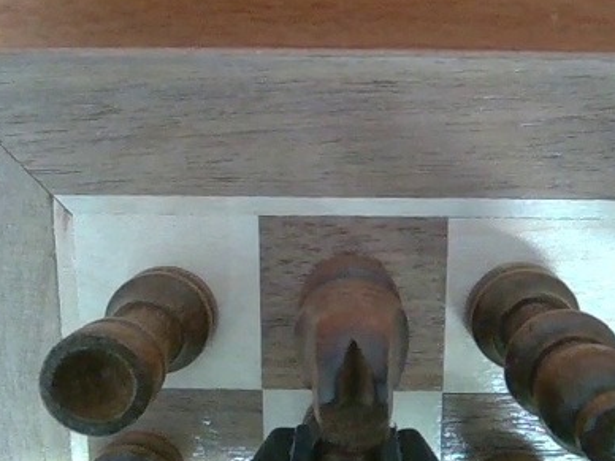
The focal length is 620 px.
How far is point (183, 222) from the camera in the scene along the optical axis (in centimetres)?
10.2

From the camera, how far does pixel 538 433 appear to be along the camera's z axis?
10.3 cm

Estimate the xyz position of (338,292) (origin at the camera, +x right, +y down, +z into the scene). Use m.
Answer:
(0.005, 0.009, 0.093)

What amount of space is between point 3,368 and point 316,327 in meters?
0.066

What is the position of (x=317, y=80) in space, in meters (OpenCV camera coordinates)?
(0.002, -0.023, 0.097)

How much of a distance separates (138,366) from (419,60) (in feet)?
0.199

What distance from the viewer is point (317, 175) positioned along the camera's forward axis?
10.0 centimetres

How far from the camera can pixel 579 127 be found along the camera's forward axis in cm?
9.6

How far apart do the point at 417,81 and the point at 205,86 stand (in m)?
0.033

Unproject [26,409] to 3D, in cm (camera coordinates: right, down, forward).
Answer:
(-4.8, 3.1, 10.9)

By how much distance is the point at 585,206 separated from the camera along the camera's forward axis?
0.319ft

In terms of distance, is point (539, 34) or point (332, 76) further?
point (539, 34)

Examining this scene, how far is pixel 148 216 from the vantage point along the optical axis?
102mm

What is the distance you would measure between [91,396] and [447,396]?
0.058m

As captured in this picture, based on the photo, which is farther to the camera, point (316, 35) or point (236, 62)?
point (316, 35)

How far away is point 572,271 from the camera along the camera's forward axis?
99mm

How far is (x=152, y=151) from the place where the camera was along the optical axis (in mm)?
101

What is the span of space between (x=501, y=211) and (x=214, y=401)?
0.189 ft

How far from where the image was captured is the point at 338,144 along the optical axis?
99mm

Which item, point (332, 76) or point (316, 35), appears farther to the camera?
point (316, 35)

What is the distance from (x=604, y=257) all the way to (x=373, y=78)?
47mm
